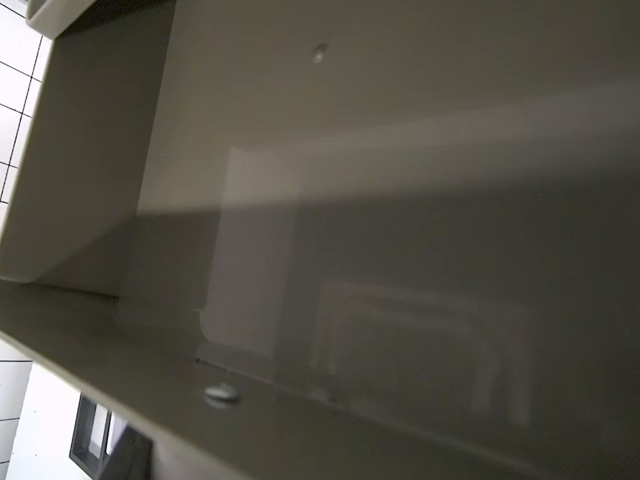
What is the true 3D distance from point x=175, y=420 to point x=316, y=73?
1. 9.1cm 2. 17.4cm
1. 9.1cm
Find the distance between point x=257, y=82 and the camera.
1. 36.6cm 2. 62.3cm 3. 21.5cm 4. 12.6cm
4. 12.6cm
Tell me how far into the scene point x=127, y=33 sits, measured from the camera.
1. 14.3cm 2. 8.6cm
1. 14.3cm
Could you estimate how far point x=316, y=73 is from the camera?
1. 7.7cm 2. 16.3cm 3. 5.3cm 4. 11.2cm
4. 11.2cm
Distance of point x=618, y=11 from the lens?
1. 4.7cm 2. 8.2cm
2. 8.2cm
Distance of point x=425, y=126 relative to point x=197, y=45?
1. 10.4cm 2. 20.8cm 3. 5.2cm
1. 10.4cm
